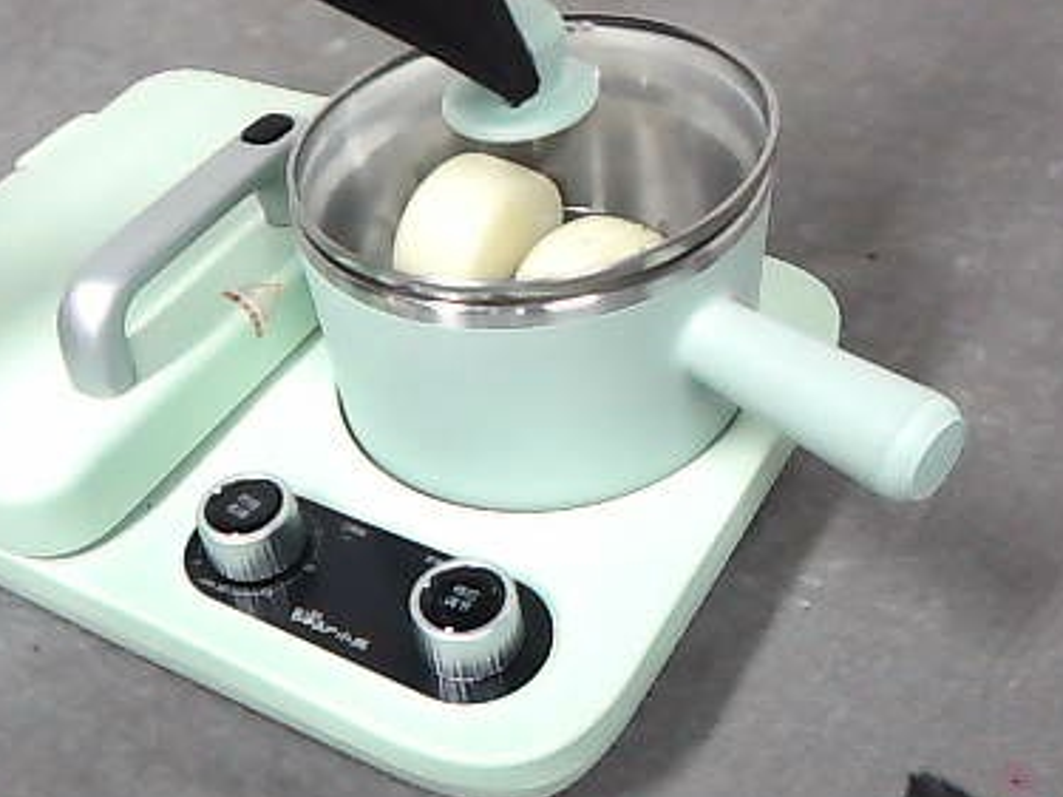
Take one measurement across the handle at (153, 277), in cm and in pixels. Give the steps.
Physical span ≈ 12.3 cm
Opposite edges: (69, 367), (293, 130)
Span in the image = √((293 - 69)² + (367 - 130)²) = 326 px
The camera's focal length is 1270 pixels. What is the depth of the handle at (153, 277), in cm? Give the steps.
Distance = focal length × physical span / span in the image = 1270 × 12.3 / 326 = 47.9 cm
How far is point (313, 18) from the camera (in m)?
0.813
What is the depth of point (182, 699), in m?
0.460
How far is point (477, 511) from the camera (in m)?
0.431
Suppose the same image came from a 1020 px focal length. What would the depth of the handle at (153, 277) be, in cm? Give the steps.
Distance = focal length × physical span / span in the image = 1020 × 12.3 / 326 = 38.5 cm
